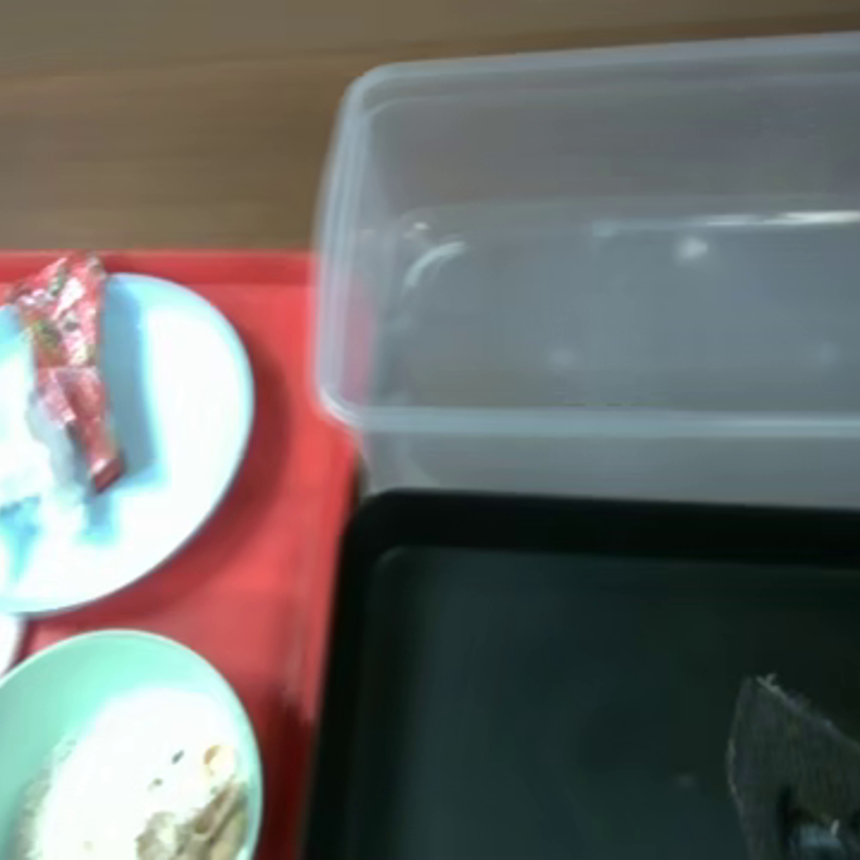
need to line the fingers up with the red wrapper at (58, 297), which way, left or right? left
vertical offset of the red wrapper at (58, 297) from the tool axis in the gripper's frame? 3.5cm down
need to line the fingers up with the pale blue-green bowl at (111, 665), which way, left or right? left
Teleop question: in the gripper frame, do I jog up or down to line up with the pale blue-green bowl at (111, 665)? down
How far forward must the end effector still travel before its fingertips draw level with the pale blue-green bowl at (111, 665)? about 16.2cm
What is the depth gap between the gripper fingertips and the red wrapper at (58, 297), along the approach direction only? about 32.4cm
